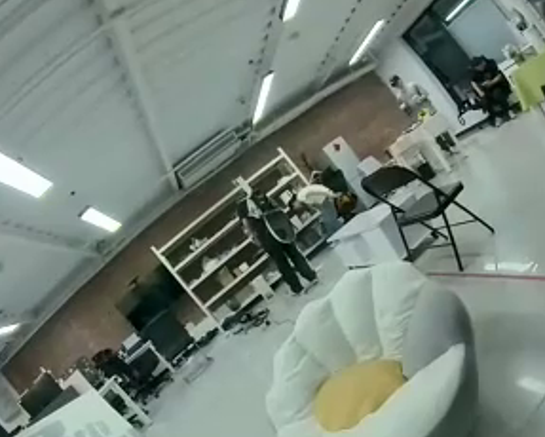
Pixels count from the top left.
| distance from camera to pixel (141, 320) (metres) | 4.79 |
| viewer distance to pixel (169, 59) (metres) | 3.06 |
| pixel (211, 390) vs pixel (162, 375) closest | pixel (211, 390) |
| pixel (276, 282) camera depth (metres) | 5.35 |
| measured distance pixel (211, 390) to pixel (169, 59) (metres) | 3.69 |
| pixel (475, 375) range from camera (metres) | 0.67 |
